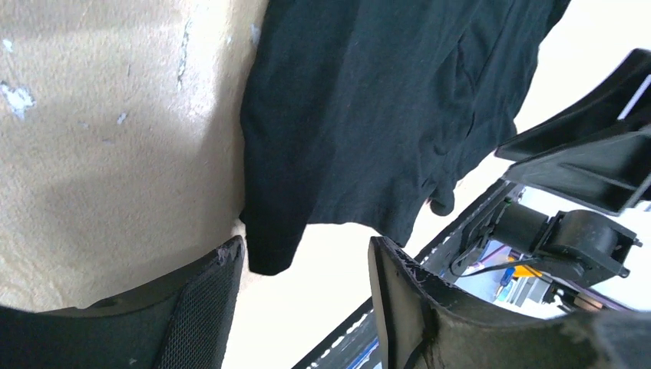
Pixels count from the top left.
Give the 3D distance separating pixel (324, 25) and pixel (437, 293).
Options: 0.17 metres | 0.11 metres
0.11 metres
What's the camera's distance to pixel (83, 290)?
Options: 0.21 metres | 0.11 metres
0.11 metres
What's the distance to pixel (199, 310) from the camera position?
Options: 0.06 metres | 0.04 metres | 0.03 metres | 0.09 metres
0.09 metres
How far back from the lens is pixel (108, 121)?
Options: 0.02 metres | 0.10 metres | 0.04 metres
0.10 metres
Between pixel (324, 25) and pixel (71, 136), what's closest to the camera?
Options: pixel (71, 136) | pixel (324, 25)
pixel (71, 136)
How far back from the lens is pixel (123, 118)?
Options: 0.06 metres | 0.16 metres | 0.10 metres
0.10 metres
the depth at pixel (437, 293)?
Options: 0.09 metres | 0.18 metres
0.09 metres
